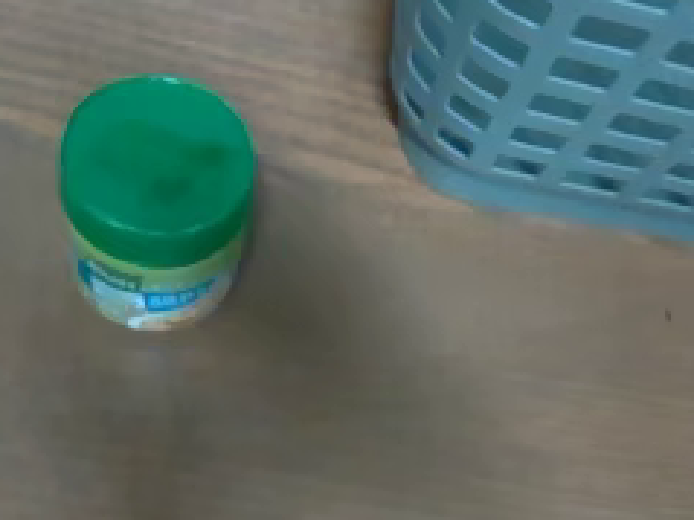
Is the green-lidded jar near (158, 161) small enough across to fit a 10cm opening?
Yes.
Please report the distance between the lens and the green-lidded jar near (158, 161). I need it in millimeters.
320mm.
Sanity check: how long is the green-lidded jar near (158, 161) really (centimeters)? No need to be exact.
10cm.
